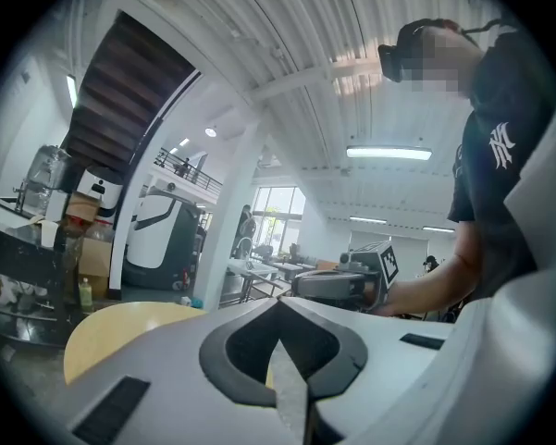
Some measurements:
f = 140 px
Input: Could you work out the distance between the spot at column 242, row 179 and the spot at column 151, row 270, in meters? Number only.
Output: 1.38
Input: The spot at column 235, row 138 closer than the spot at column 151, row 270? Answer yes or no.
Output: No
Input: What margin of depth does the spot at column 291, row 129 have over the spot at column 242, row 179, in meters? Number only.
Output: 0.46
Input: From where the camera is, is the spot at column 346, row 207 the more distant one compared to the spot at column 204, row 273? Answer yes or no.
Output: Yes
